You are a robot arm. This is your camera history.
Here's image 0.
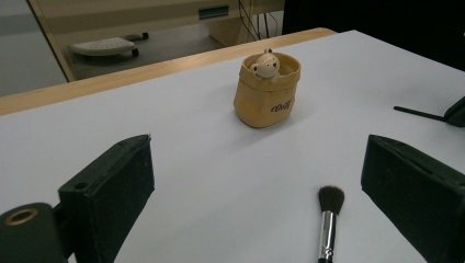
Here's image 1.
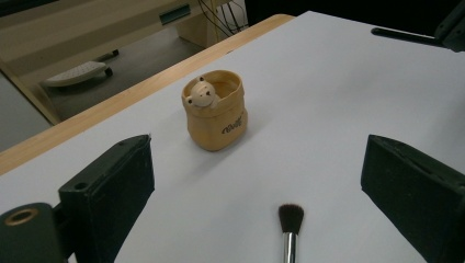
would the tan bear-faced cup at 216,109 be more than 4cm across yes
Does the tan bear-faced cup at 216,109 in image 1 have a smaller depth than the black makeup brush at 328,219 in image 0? no
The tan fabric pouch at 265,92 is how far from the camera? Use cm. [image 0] 28.8cm
